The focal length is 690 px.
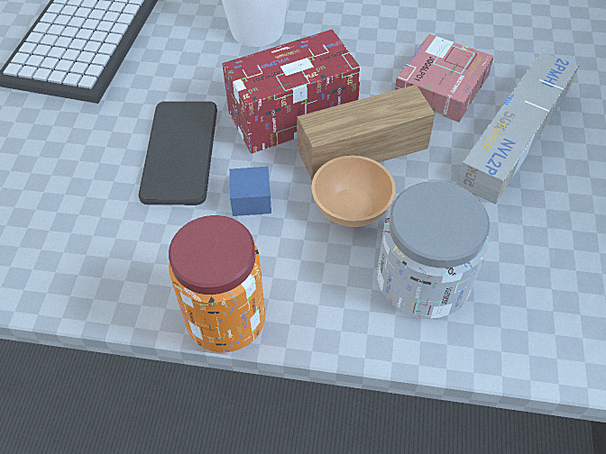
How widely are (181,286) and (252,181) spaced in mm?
179

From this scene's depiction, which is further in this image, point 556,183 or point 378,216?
point 556,183

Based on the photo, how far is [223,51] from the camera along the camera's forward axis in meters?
0.830

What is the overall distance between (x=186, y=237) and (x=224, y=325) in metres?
0.080

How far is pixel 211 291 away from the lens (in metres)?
0.515

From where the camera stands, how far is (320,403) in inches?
54.39

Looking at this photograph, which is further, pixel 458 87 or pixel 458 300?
pixel 458 87

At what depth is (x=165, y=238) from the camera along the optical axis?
673 millimetres

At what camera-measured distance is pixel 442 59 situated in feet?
2.533

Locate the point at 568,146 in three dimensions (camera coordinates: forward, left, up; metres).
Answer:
(0.737, -0.278, 0.085)

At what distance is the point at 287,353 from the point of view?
0.602 meters

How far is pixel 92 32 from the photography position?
83.0cm

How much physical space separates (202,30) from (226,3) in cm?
7.6

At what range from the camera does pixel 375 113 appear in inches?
27.32

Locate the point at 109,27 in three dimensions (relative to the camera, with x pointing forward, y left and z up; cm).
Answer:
(83.3, 23.5, 24.3)

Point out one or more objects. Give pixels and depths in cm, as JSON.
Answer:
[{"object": "phone", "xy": [179, 153], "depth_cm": 72.6}, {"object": "block", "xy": [250, 191], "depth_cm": 66.9}, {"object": "jar", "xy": [432, 249], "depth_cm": 54.7}, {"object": "box", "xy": [288, 86], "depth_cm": 68.9}]

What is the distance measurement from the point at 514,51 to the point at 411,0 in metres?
0.149
